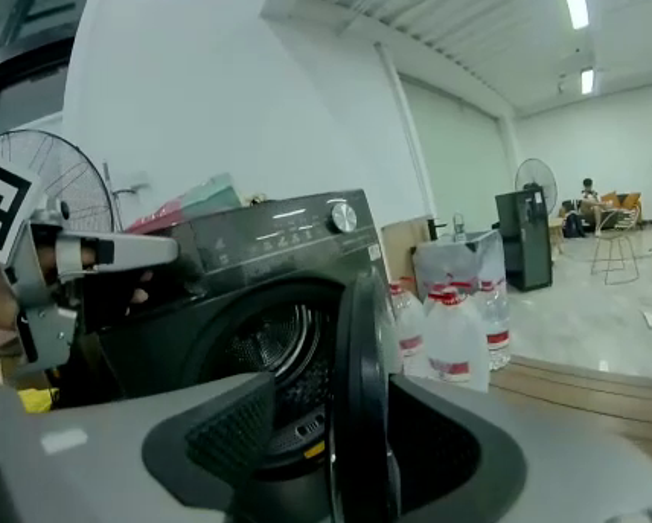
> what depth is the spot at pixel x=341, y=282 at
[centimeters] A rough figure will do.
48
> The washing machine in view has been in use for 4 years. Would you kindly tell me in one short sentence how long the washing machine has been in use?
The washing machine has been in use for 4 years.
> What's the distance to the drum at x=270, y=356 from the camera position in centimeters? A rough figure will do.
45
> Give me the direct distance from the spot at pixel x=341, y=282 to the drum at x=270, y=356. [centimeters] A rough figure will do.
21
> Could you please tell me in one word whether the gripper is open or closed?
Open
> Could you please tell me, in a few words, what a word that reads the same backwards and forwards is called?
It's called a palindrome
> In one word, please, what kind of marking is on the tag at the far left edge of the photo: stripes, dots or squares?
Squares
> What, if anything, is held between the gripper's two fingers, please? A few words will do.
Nothing appears to be held
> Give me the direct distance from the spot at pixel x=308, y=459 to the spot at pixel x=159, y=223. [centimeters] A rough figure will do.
59
